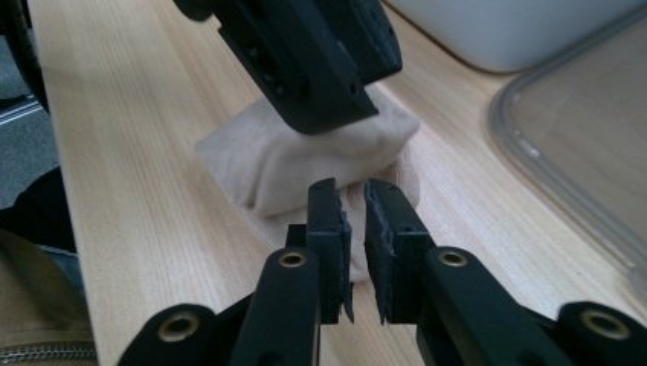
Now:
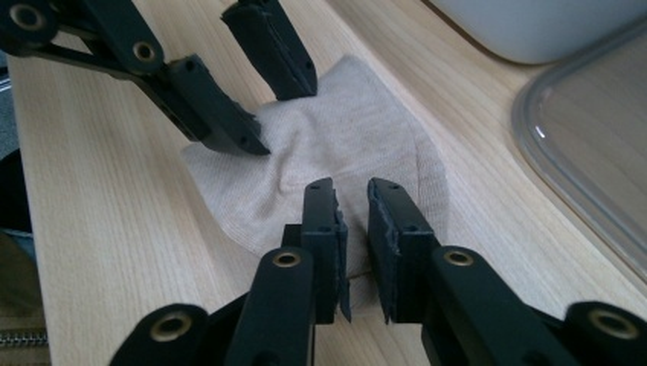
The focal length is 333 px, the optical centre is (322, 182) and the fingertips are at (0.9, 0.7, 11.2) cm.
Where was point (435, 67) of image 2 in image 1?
[422, 78]
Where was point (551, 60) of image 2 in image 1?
[522, 67]
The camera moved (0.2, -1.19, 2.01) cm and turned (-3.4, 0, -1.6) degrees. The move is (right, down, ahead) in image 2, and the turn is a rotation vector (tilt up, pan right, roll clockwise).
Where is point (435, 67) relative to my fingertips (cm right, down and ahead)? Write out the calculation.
In image 1: (422, 78)
Lens distortion: small
Corrected for the turn = (422, 78) rotated by (3.4, 0, 1.6) degrees = (427, 59)
Shift in x = 427 - 435 = -8 px, too small to triangulate
Depth by eye ≈ 16.7 cm
Right of the camera = (x - centre x) × depth / focal length = (435 - 322) × 16.7 / 333 = 5.7 cm
Down from the camera = (y - centre y) × depth / focal length = (67 - 182) × 16.7 / 333 = -5.8 cm
Offset = (right, down, depth) - fingertips = (5.7, -5.8, 16.7) - (0.9, 0.7, 11.2) = (4.8, -6.5, 5.5) cm
Between the fingers? no
